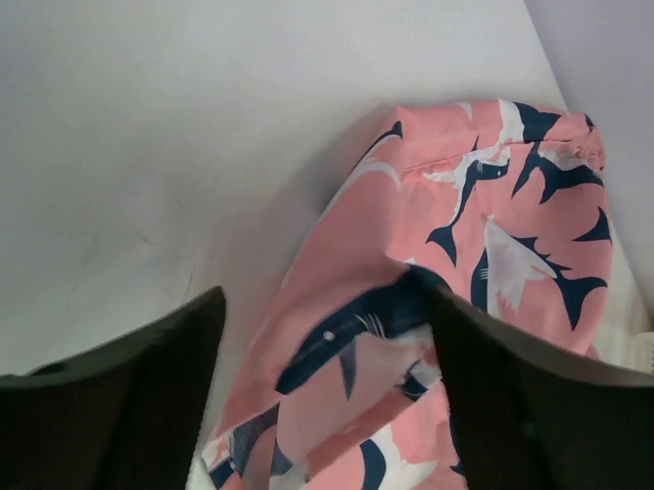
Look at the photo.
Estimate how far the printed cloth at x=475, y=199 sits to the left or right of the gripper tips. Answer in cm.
Just about 11.9 centimeters right.
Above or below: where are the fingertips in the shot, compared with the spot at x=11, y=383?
In the shot, the fingertips are above the spot at x=11, y=383.
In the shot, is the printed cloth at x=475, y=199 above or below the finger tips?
The printed cloth at x=475, y=199 appears above the finger tips in the shot.
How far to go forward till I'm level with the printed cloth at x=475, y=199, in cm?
It's 14.9 centimeters.
